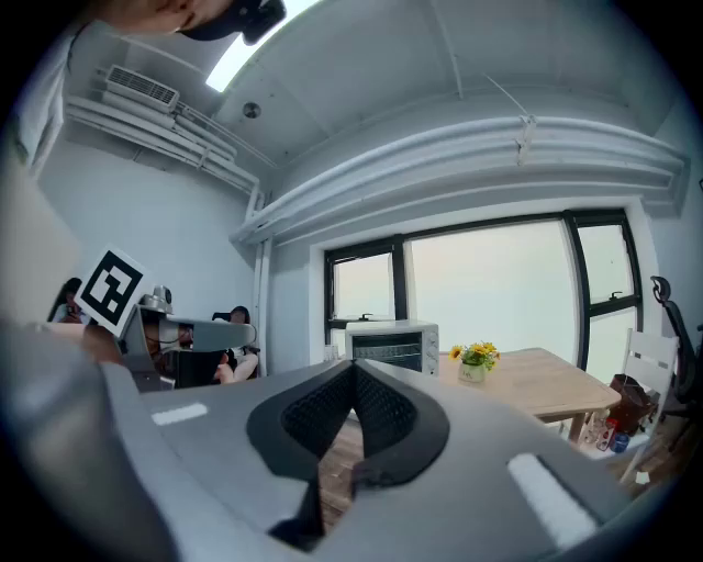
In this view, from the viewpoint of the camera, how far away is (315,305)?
5.775ft

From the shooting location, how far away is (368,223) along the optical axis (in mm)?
1475

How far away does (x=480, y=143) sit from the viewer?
2.217 feet

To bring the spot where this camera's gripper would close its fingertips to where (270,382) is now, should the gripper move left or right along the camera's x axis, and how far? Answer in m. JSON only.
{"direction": "left", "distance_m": 0.035}

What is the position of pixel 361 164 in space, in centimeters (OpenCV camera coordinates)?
(4.7, -73.6, 94.7)

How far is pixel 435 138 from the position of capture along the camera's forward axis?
0.718 meters

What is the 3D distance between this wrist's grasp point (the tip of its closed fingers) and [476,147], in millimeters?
1292

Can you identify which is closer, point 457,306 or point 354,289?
point 457,306

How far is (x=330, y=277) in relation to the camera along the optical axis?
1.943 metres

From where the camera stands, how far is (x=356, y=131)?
5.118 ft

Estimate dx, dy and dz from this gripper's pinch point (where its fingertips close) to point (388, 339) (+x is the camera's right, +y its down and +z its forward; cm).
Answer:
(15.7, 22.3, 59.5)

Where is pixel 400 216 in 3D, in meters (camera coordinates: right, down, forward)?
(0.388, -0.518, 1.328)

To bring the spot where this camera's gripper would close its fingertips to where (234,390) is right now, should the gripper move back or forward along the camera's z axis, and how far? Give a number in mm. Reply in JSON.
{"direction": "back", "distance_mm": 50}

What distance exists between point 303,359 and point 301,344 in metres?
0.168

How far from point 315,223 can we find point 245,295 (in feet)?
4.445

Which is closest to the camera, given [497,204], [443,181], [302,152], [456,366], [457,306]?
[456,366]

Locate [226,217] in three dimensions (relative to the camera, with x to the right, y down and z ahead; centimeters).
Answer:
(-172.2, -80.9, 183.6)

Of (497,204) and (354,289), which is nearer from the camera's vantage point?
(497,204)

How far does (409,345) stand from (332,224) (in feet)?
4.590

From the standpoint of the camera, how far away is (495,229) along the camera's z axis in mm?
1186

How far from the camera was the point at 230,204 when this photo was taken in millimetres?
1874

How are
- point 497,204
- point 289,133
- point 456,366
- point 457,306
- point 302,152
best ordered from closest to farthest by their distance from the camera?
point 456,366
point 497,204
point 457,306
point 289,133
point 302,152

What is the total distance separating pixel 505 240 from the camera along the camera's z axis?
44.65 inches

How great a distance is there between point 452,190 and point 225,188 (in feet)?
8.932

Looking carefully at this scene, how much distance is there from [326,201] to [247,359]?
1597 millimetres

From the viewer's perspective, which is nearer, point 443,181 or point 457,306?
point 443,181

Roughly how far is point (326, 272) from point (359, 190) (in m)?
1.051
